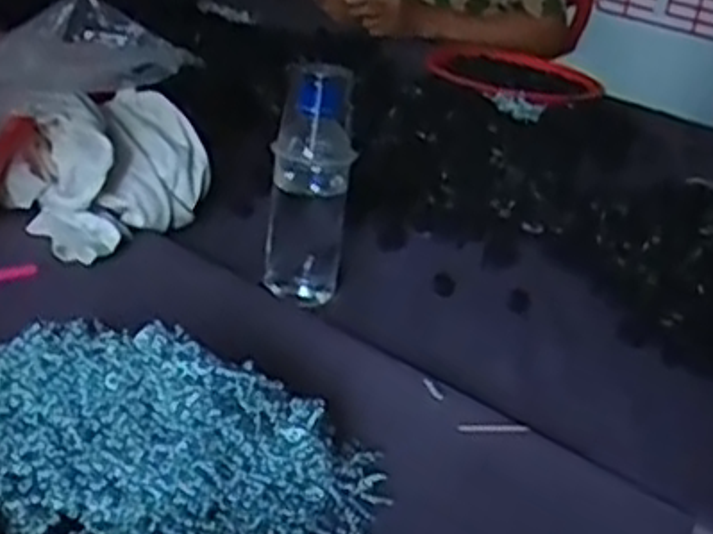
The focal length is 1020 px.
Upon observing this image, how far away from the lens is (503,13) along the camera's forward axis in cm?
176.9

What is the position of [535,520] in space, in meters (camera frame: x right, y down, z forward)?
(0.110, 0.156, 0.630)

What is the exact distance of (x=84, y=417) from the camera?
1.773ft

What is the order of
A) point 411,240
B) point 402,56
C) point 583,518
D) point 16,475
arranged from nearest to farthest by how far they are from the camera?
point 16,475
point 583,518
point 411,240
point 402,56

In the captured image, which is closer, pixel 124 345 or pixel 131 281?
pixel 124 345

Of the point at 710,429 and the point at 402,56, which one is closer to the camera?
the point at 710,429

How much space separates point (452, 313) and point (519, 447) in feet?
0.662

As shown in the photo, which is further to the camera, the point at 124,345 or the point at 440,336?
the point at 440,336

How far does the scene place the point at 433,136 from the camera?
3.656ft

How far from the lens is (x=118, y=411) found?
0.542m

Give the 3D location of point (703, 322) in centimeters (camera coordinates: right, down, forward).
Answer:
(29.2, 4.7, 85.3)

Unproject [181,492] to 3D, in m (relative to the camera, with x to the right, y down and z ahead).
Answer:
(-0.089, 0.114, 0.524)

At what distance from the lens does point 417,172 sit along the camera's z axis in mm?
1066

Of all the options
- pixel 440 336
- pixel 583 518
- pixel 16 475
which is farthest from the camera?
pixel 440 336

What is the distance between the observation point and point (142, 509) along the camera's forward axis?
0.515 m

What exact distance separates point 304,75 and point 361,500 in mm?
337

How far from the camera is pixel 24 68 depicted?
30.09 inches

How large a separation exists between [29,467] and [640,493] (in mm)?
366

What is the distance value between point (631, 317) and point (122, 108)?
1.592ft

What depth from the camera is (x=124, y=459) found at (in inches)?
20.76

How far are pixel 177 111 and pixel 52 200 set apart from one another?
0.463 ft

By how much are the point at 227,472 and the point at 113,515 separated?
0.207 feet

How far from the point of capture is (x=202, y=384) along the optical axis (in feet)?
1.810
